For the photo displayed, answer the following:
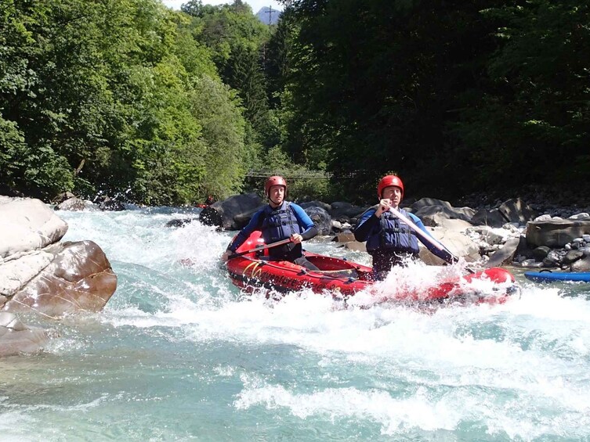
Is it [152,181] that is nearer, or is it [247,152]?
[152,181]

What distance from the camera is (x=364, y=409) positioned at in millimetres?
3824

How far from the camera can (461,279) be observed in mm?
5984

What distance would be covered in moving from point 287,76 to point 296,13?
2.17 meters

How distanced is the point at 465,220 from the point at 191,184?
16843mm

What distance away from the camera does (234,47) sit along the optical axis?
185ft

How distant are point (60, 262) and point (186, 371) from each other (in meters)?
2.52

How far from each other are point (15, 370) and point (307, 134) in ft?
64.1

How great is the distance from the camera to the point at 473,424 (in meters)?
3.61

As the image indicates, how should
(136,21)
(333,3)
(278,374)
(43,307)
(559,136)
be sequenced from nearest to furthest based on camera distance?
1. (278,374)
2. (43,307)
3. (559,136)
4. (333,3)
5. (136,21)

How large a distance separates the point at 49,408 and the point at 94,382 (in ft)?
1.65

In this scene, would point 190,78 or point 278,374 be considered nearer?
point 278,374

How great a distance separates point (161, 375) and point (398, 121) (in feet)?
51.6

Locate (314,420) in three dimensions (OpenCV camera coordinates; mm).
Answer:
(108, 1098, 3701)

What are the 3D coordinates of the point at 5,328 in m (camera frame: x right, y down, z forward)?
(-2.16, 0.80, 5.04)

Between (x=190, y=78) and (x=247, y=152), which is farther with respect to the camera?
(x=247, y=152)

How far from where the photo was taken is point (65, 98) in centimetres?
1825

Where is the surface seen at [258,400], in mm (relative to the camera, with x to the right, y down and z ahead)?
(-213, 1061, 3984)

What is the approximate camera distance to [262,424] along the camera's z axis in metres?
3.64

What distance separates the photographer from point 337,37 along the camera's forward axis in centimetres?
2027

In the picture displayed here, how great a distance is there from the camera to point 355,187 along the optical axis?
2137cm

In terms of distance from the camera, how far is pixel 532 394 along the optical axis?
4000 millimetres

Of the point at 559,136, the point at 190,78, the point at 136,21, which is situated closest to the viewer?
the point at 559,136
